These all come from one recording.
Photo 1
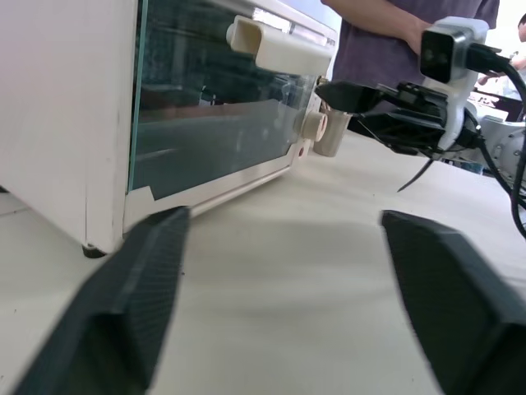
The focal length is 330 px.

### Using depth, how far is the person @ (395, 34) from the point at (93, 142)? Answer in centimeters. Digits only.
89.6

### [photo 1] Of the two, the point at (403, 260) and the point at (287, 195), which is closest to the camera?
point at (403, 260)

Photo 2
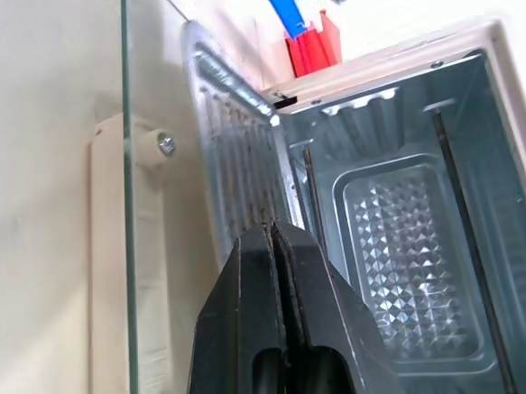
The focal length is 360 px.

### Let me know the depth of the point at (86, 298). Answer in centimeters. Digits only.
15.0

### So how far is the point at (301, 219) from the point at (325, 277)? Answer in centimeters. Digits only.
23.3

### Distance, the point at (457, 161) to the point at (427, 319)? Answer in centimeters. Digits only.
15.5

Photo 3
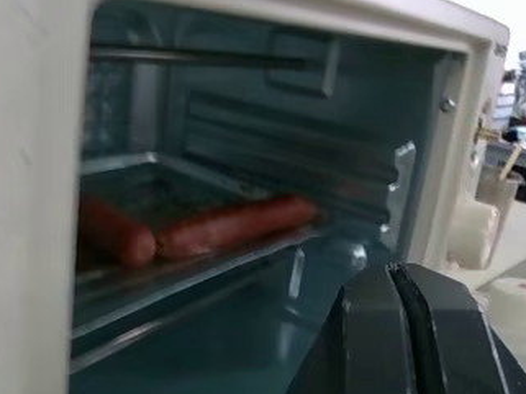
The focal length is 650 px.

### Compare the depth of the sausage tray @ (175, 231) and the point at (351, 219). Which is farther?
point at (351, 219)

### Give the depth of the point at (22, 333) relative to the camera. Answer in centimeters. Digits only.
11.3

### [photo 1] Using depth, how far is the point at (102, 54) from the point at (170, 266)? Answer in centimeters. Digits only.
12.3

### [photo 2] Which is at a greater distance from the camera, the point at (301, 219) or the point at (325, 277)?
point at (301, 219)

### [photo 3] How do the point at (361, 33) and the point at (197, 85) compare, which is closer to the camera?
point at (361, 33)

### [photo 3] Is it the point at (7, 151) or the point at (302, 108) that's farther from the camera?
point at (302, 108)

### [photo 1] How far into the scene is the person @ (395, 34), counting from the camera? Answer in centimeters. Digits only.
84.1

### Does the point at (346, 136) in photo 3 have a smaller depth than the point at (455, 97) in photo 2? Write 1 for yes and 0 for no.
0

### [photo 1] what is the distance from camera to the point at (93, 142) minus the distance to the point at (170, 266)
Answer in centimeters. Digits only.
9.2

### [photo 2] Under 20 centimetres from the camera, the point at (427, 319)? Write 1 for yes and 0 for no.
0

